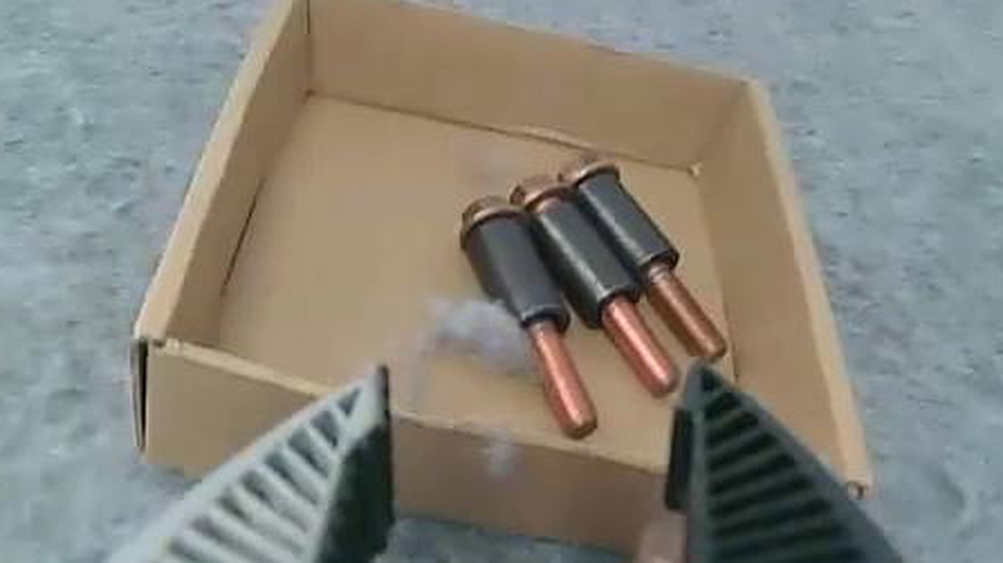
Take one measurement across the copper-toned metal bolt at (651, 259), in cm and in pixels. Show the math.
Real size ~ 6.7 cm
Edges: (578, 160), (721, 353)
Size in the image = sqrt((721 - 578)**2 + (353 - 160)**2) = 240 px
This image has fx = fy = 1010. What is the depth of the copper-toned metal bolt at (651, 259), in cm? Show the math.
Depth = focal length * real size / size in the image = 1010 * 6.7 / 240 = 28.2 cm
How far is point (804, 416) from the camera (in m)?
0.225
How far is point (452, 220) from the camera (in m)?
0.283
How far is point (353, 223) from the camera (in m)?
0.274
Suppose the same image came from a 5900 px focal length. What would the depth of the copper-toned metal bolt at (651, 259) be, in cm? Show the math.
Depth = focal length * real size / size in the image = 5900 * 6.7 / 240 = 164.7 cm
